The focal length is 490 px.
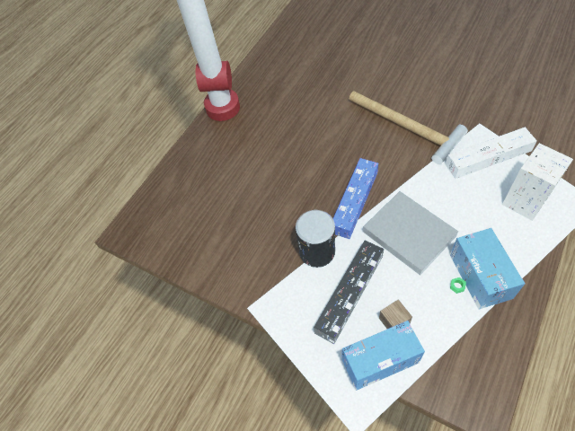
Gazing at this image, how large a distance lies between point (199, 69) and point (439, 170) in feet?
1.943

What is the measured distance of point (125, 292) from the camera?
186.8 centimetres

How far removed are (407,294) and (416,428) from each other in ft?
2.586

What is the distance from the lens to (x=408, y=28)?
1.359 meters

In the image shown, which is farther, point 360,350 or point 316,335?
point 316,335

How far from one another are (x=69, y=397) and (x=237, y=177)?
1.088 meters

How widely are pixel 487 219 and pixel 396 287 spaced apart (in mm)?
249

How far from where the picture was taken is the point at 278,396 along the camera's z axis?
161.8 cm

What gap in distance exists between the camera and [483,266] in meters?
0.893

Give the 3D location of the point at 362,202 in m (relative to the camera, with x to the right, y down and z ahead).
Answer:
(0.157, -0.027, 1.034)

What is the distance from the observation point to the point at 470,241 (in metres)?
0.921

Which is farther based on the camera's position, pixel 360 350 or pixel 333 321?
pixel 333 321

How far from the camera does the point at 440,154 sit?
1.088 meters

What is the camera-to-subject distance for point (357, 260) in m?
0.959

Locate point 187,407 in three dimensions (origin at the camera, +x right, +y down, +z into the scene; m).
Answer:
(-0.331, 0.633, 1.626)

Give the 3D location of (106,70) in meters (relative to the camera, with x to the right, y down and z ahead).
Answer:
(-0.936, -0.750, 2.548)

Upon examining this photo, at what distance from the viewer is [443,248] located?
3.208ft

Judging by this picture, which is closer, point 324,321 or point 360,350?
point 360,350

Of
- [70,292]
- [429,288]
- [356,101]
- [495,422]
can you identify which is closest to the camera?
[495,422]

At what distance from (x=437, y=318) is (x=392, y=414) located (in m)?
0.772

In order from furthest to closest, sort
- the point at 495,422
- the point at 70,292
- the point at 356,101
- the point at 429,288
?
the point at 70,292 → the point at 356,101 → the point at 429,288 → the point at 495,422

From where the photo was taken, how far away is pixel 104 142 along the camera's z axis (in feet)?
7.493

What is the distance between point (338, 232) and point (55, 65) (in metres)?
2.234
